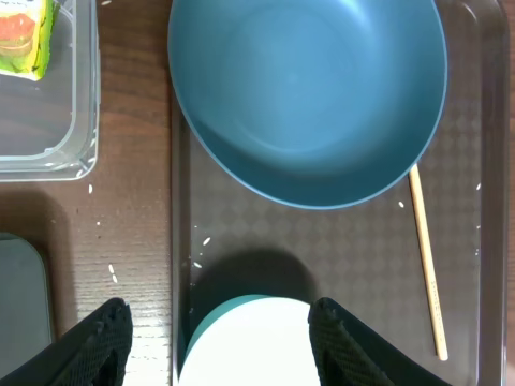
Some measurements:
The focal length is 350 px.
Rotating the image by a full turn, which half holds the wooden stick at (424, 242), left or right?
right

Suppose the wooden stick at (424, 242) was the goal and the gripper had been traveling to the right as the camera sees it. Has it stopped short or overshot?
stopped short

